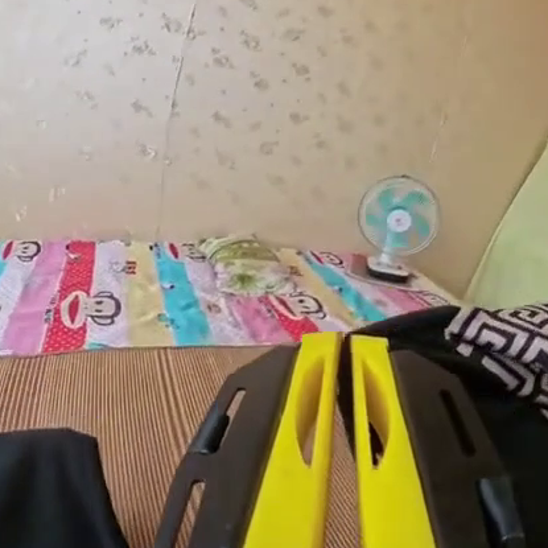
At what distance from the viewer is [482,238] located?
6.693 ft

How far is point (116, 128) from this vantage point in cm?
121.9

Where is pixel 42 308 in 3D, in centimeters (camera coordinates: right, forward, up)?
(-56.7, 83.4, -5.9)

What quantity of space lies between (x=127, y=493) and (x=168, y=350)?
1.207ft

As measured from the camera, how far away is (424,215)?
1407mm

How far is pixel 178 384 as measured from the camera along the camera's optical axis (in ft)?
2.212

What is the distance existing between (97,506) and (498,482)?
279 millimetres

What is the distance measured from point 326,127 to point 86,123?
89.8 centimetres

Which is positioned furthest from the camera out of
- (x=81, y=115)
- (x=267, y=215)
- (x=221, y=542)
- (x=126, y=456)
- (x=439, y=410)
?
(x=267, y=215)

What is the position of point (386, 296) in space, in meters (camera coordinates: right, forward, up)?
(0.407, 1.319, -0.076)

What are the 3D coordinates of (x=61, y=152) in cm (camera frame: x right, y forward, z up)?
(-73.3, 117.6, 43.2)

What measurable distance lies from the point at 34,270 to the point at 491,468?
1.221m

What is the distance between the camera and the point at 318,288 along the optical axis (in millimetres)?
1275

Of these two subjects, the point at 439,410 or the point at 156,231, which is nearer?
the point at 439,410

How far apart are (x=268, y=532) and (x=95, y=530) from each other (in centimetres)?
23.4

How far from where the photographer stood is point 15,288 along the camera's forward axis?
2.945ft

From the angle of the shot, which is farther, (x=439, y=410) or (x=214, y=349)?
(x=214, y=349)

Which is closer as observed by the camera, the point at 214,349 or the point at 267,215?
the point at 214,349

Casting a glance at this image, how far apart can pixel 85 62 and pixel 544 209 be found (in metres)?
2.305

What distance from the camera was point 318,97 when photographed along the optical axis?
141.9 centimetres

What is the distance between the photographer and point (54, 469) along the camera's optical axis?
0.246 metres

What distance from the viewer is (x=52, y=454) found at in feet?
0.846

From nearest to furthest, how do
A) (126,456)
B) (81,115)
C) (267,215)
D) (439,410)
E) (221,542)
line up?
(221,542)
(439,410)
(126,456)
(81,115)
(267,215)
